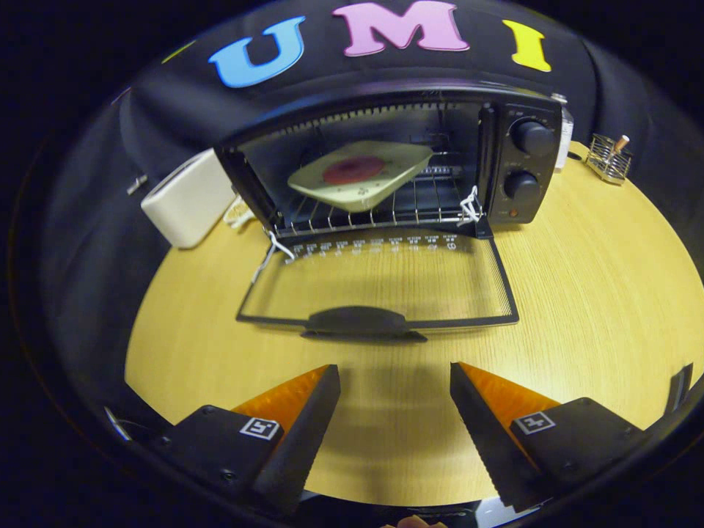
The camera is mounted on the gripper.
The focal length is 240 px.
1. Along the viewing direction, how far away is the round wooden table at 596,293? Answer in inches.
6.1
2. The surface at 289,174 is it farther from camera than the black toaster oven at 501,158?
yes
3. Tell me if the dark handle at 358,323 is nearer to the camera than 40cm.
yes
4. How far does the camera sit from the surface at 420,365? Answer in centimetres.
18.5
